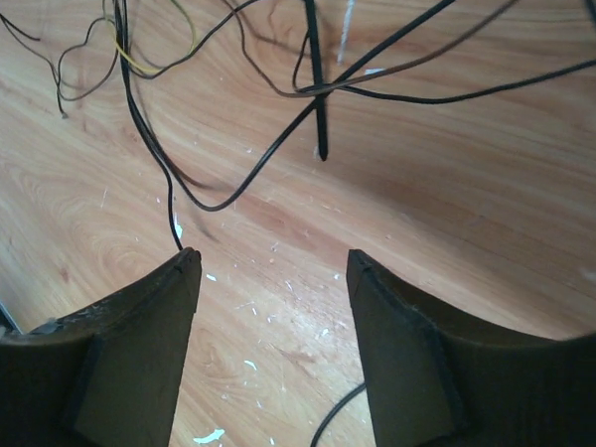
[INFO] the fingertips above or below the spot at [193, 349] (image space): above
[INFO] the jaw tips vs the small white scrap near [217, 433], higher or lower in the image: higher
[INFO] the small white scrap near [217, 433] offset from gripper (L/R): left by 0.031 metres
